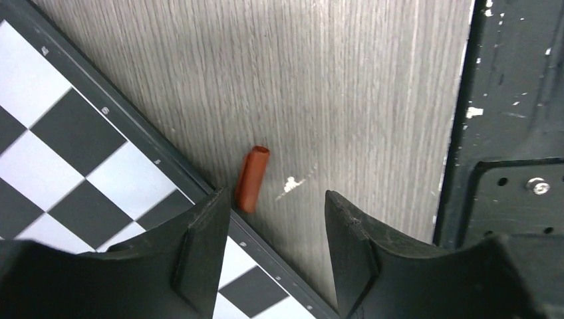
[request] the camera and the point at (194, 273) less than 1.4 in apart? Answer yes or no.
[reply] No.
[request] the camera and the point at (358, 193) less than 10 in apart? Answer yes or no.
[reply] Yes.
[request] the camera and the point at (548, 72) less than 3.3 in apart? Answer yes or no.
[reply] No.
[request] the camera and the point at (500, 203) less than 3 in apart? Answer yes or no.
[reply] No.
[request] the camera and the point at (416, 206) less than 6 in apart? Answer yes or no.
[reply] No.
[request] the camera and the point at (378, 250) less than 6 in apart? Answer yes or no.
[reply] Yes.
